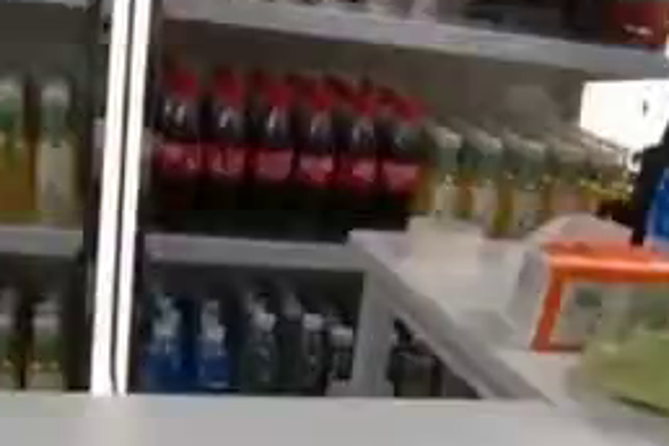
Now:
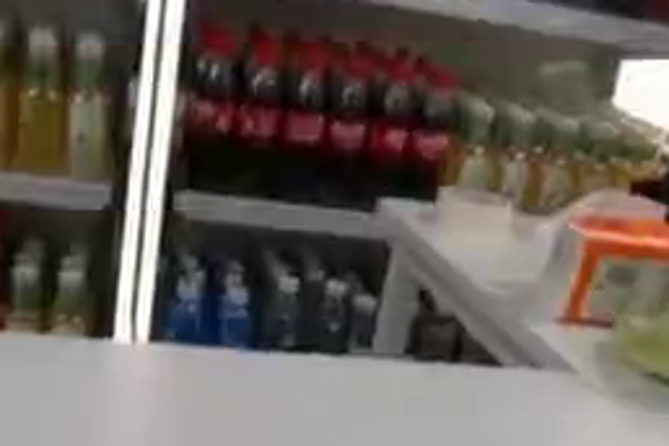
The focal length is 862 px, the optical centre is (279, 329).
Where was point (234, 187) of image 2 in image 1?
[206, 227]
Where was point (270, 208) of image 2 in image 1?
[243, 246]
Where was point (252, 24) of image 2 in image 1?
[216, 65]
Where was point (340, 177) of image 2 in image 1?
[311, 211]
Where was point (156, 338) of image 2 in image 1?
[133, 384]
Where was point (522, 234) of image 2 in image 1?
[492, 260]
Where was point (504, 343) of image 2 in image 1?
[478, 374]
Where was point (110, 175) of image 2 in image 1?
[81, 220]
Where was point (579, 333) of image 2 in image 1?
[549, 359]
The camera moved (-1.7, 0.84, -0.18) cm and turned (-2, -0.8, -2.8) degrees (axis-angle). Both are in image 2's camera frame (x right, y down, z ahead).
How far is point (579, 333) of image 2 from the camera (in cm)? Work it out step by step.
In image 1: (549, 359)
Lens distortion: small
With the camera's turn undone = (549, 359) rotated by (2, 0.8, 2.8) degrees = (561, 342)
Parallax in x = 561 - 579 = -18 px
Pixels from centre = 561 - 279 = 282 px
Depth = (focal length × move right - pixels from centre × move ahead) / parallax = (862 × (-1.7) - 282 × (-0.18)) / (-18) = (-1465.4 - (-50.76)) / (-18) = -1414.64 / (-18) = 78.6 cm
